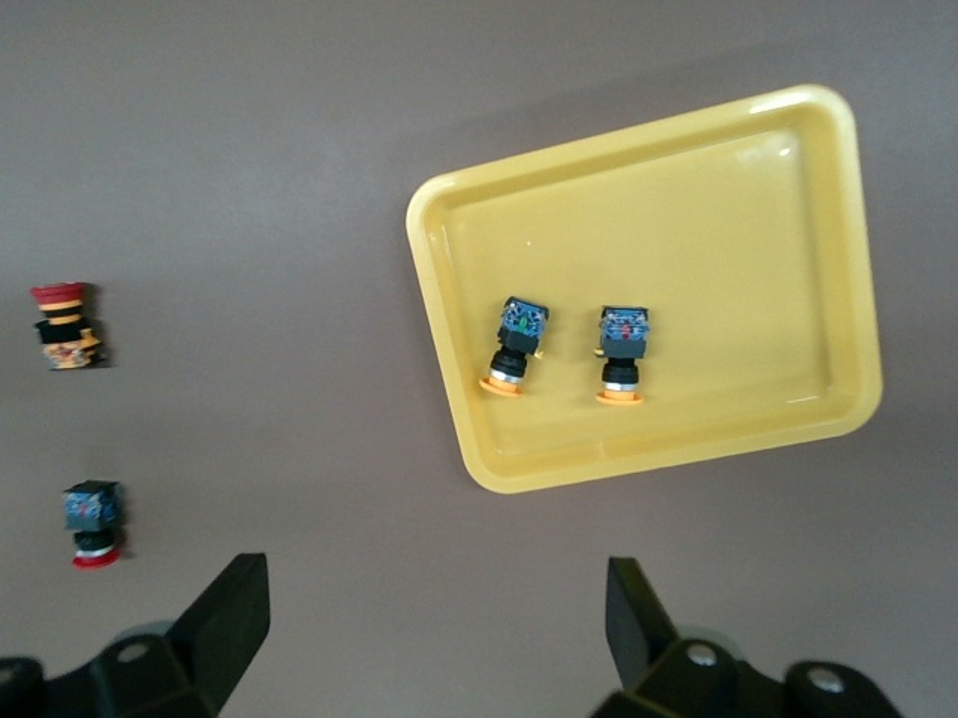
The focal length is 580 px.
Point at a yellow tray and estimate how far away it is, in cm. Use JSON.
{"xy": [716, 217], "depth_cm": 45.4}
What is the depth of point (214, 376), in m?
0.53
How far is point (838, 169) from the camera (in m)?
0.41
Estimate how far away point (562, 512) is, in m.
0.52
